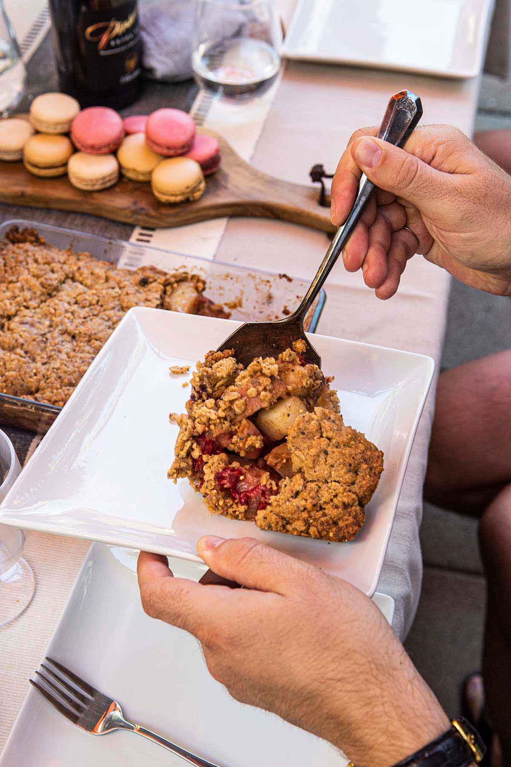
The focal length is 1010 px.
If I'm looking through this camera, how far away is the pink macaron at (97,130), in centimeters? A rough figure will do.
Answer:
About 83 cm.
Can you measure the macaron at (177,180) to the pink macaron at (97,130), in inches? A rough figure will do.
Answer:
About 3 in.
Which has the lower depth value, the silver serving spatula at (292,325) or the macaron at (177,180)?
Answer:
The silver serving spatula.
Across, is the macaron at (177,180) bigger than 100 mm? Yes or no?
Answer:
No.
